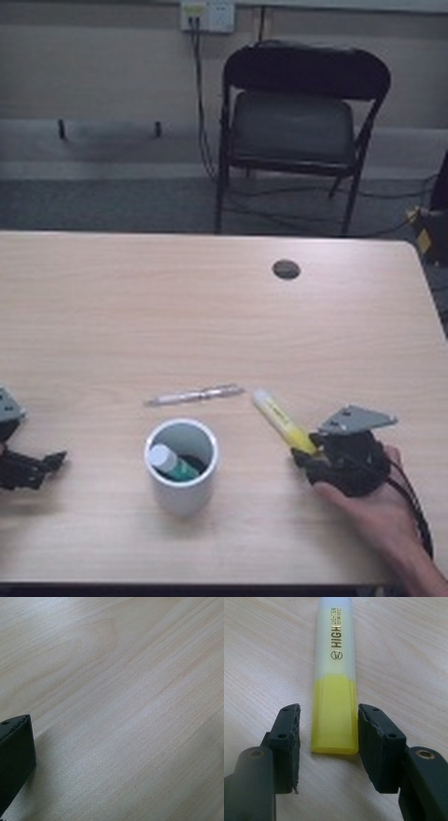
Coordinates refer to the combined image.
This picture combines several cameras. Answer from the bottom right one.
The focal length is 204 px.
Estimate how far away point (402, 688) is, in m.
0.128
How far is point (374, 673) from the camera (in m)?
0.133
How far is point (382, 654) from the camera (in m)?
0.141
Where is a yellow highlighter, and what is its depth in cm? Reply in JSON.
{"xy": [336, 675], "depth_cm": 12.2}
